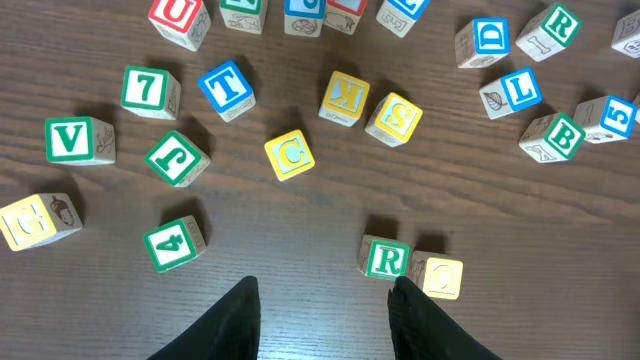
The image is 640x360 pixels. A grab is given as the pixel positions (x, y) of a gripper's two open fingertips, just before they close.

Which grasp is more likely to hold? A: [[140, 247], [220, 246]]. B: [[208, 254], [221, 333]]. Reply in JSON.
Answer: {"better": "A", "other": "finger_hits_object"}

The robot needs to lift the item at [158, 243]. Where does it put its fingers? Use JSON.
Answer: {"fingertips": [[147, 254], [213, 227]]}

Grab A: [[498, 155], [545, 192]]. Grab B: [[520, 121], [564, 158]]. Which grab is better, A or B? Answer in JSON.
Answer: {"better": "B", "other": "misses"}

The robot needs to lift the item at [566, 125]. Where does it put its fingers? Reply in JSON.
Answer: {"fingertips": [[519, 121], [562, 163]]}

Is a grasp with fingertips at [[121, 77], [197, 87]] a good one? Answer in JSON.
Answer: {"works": true}

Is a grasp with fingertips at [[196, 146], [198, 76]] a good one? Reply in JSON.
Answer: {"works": false, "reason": "misses"}

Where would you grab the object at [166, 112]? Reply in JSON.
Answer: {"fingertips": [[154, 133], [157, 63]]}

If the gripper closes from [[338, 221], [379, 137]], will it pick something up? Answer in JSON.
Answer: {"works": false, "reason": "finger_hits_object"}

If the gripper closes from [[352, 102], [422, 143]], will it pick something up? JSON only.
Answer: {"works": false, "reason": "blocked"}

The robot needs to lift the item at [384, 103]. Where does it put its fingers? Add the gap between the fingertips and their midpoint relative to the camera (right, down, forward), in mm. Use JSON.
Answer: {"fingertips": [[381, 77], [396, 171]], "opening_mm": 80, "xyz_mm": [56, -47, 273]}

